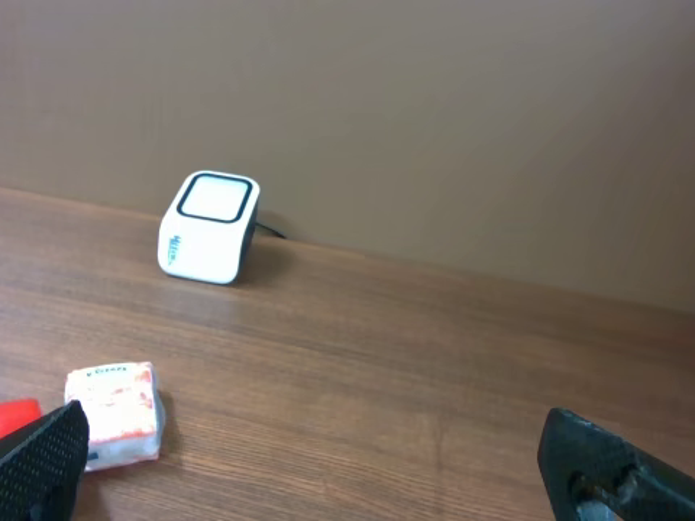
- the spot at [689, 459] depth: 39.0 centimetres
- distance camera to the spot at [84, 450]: 9.1 centimetres
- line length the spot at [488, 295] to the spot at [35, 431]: 56.5 centimetres
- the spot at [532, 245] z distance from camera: 62.7 centimetres
